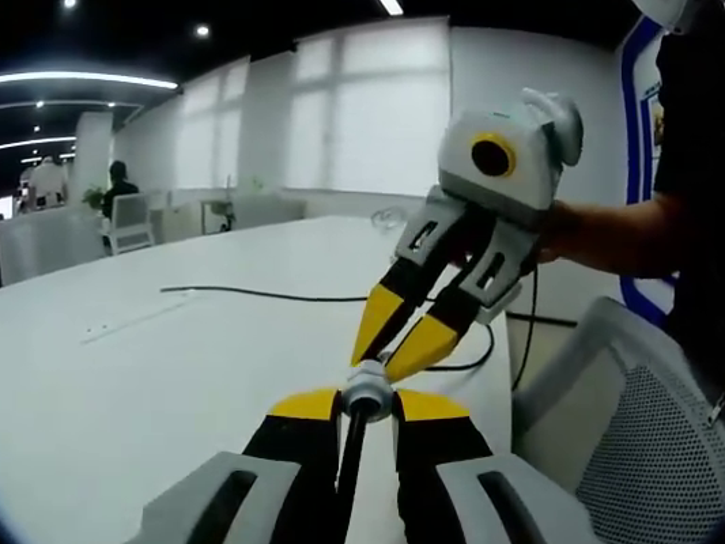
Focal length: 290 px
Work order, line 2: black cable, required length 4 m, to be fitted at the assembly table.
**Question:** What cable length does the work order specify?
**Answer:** 4 m

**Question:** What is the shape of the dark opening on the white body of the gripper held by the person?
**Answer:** Round

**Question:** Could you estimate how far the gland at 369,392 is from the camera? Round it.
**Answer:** Depth: 11 cm.

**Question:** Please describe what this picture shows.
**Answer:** Two grippers with yellow-tipped fingers hold a small grey fitting on a black cable above a white table in an office-like room, with a person's arm at the right.

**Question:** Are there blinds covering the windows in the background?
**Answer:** Yes, there are.

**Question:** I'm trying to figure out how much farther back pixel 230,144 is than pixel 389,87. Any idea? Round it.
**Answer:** By about 78 cm.

